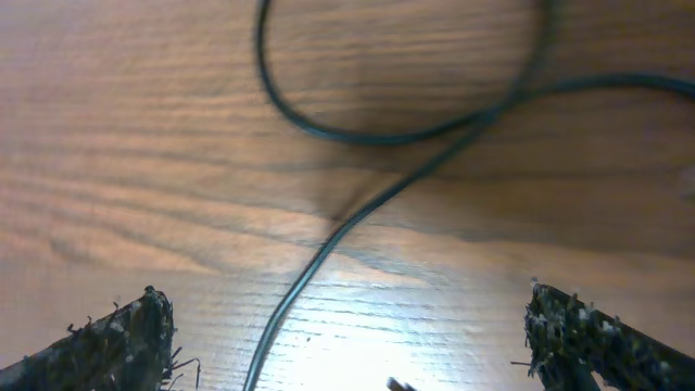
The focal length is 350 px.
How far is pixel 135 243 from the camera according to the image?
0.19 meters

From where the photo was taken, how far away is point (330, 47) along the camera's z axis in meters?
0.17

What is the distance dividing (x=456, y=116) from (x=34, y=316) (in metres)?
0.26

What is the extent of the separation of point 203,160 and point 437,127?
11.7cm

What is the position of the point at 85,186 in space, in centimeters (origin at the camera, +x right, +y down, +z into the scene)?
(-14.6, -0.4, 19.7)

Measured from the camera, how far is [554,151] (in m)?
0.15

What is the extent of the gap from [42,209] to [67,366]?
7.38 inches

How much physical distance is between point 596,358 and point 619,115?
0.377 ft

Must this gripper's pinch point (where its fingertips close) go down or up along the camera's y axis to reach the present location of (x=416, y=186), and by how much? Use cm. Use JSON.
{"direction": "up", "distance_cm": 3.8}

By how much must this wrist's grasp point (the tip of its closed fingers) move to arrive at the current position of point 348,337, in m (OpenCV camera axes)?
(0.002, 0.031, 0.067)

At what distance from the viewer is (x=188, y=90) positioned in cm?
18.5

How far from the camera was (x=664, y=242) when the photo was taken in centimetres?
13.6

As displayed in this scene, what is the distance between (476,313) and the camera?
0.15m

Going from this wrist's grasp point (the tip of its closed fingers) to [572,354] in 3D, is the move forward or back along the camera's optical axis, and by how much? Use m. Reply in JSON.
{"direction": "back", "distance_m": 0.022}

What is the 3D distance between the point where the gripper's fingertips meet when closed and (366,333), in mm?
72

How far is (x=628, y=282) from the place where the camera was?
139mm

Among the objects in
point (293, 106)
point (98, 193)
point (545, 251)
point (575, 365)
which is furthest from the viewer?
point (98, 193)

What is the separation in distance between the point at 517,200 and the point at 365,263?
7.1 cm

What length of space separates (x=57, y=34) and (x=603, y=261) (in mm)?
306

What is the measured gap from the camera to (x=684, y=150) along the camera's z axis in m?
0.14

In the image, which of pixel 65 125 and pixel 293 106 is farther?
pixel 65 125

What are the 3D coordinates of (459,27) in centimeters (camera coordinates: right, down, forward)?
(5.2, -7.4, 15.6)

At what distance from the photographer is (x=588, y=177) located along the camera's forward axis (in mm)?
143

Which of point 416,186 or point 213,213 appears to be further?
point 213,213

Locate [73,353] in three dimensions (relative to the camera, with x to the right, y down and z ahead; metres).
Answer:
(-0.052, 0.031, 0.067)

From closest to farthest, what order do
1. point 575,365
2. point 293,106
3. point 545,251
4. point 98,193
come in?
point 575,365, point 545,251, point 293,106, point 98,193

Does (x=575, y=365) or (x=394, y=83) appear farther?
(x=394, y=83)
